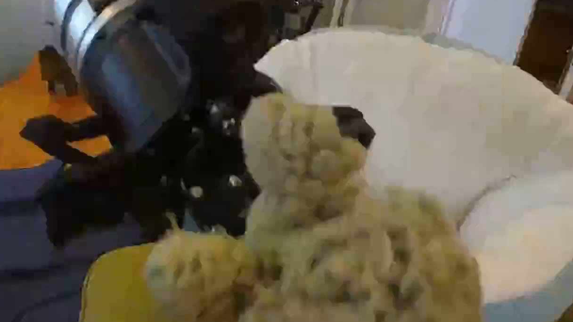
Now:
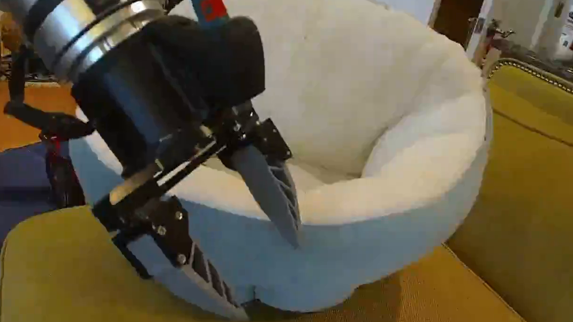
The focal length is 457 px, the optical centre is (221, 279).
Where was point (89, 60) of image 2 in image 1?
moved
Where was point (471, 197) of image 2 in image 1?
out of view
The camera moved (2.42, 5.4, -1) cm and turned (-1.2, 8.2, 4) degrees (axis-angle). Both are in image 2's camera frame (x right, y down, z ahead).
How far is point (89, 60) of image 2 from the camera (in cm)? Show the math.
Same point in image 1: it moved, so can't triangulate
Estimated depth ≈ 23.3 cm
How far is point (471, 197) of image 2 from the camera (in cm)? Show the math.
Same point in image 1: out of view, so can't triangulate
Estimated depth ≈ 45.4 cm
